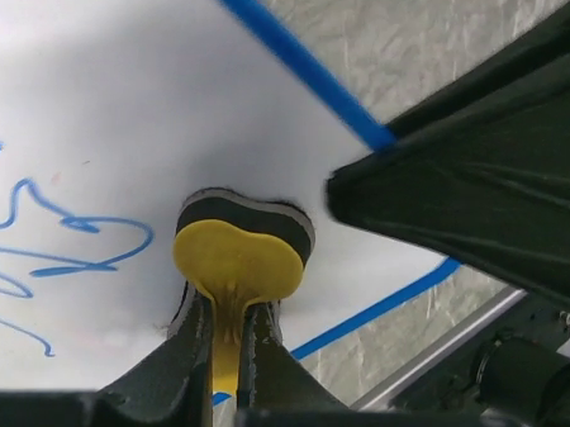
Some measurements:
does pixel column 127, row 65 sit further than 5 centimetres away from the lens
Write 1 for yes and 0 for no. 1
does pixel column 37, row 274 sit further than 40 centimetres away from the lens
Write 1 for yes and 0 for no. 0
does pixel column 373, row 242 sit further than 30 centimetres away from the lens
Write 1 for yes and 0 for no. 0
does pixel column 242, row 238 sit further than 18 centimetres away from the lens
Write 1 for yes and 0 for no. 0
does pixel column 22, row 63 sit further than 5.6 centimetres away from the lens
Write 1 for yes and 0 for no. 1
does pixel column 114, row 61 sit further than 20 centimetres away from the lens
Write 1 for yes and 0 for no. 0
